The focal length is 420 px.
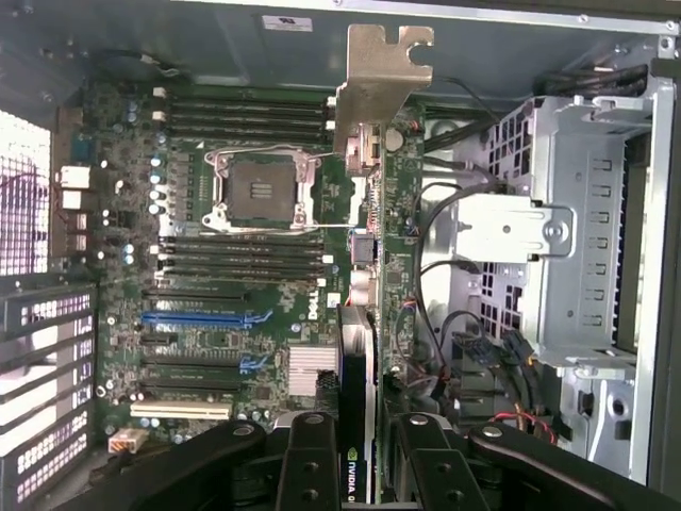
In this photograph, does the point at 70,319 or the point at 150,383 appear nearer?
the point at 70,319

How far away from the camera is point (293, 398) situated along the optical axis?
380mm

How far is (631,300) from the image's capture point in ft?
0.998

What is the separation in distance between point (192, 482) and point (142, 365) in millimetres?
328

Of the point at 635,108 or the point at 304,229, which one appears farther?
the point at 304,229

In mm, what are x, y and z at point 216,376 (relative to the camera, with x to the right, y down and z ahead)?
(-111, 105, 377)

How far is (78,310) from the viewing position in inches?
13.46

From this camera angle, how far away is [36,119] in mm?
311

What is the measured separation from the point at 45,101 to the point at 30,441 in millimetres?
244

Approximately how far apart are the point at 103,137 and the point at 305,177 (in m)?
0.182

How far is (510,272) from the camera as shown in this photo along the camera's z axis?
331 millimetres

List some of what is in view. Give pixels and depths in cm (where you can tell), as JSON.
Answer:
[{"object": "board", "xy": [212, 341], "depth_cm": 37.7}, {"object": "silver bracket", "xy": [381, 80]}, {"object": "gpu", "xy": [355, 363], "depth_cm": 13.4}]

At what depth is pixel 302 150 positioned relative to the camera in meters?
0.370

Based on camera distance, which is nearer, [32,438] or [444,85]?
[32,438]

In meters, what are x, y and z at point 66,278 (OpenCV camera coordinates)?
(-0.228, 0.015, 0.346)

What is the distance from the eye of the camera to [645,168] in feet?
0.987

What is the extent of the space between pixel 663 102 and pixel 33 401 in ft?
1.488

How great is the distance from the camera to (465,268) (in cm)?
39.0
